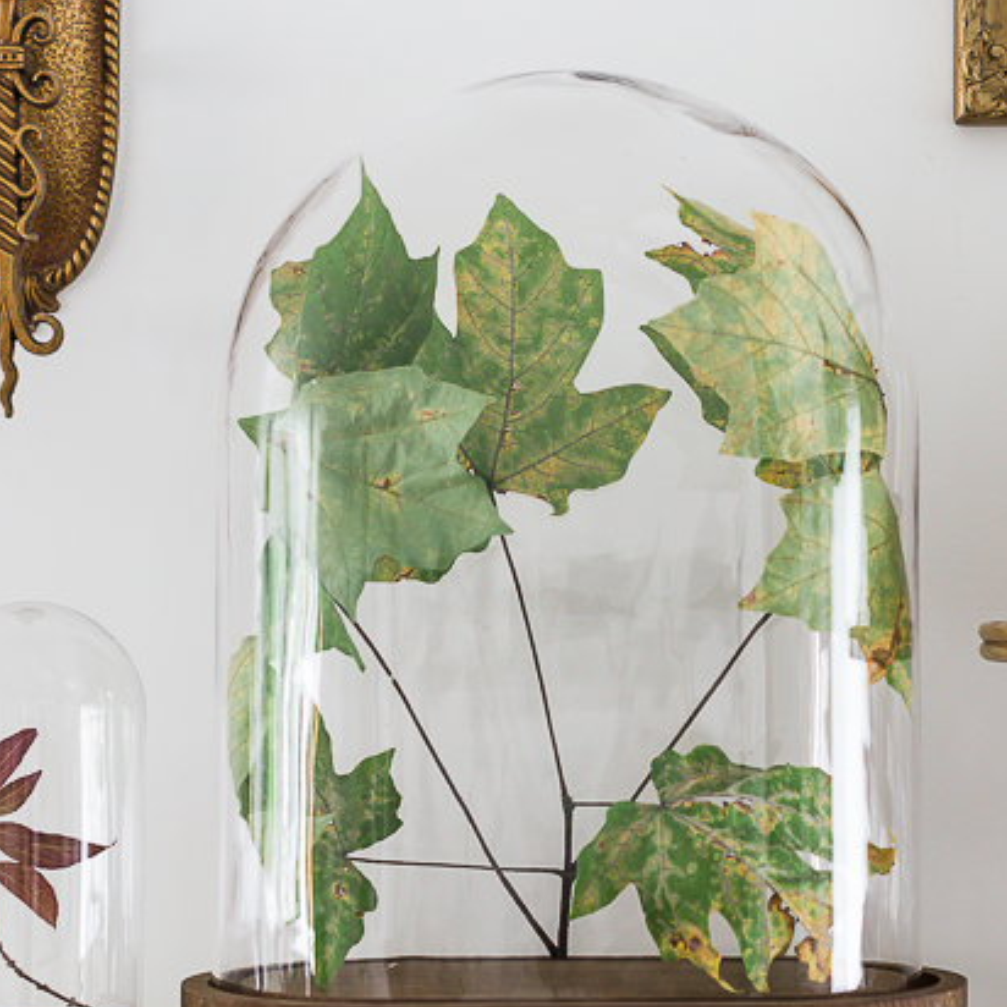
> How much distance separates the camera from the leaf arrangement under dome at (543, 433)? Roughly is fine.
1.16 m
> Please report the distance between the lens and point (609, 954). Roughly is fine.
1.16 m
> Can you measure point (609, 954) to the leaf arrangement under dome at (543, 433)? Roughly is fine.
0.20 m
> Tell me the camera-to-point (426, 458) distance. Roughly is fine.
1.15 m
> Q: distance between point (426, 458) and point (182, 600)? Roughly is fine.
0.21 m
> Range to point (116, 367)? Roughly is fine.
1.31 m
